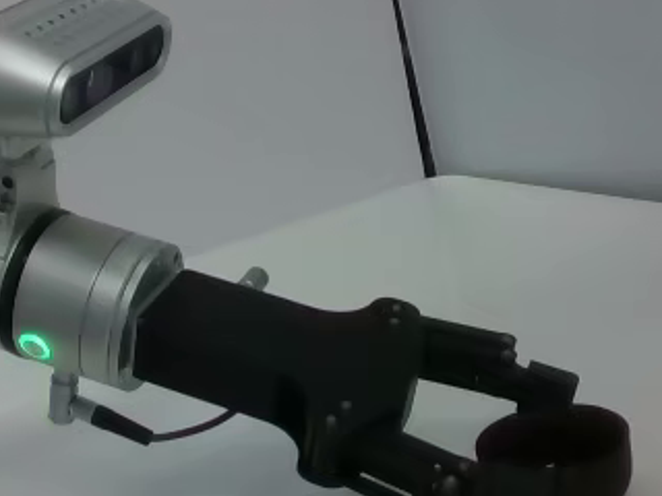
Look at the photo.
1. is the spot at x=212, y=298 nearer to camera compared to the spot at x=512, y=240
Yes.
2. What is the depth value of the spot at x=319, y=437? Answer in a sentence.
From where the picture was taken, the spot at x=319, y=437 is about 41.0 cm away.
3. Estimate the distance between the camera and the spot at x=9, y=275. Answer in a sentence.
Looking through the camera, the spot at x=9, y=275 is about 43.9 cm away.
4. Give me the depth of the spot at x=203, y=422. Answer in a sentence.
The z-distance from the camera to the spot at x=203, y=422 is 59.5 cm.
5. I'd like the distance from the camera to the spot at x=203, y=430. Tell me briefly.
The camera depth at the spot at x=203, y=430 is 58.5 cm.
6. What distance is the spot at x=17, y=116 from the camera at? Answer in a sentence.
The camera sees the spot at x=17, y=116 at a depth of 40.1 cm.
7. How long would a straight line from the spot at x=512, y=240 to the spot at x=9, y=275 be? Answer in a sentence.
The segment joining the spot at x=512, y=240 and the spot at x=9, y=275 has a length of 39.9 cm.
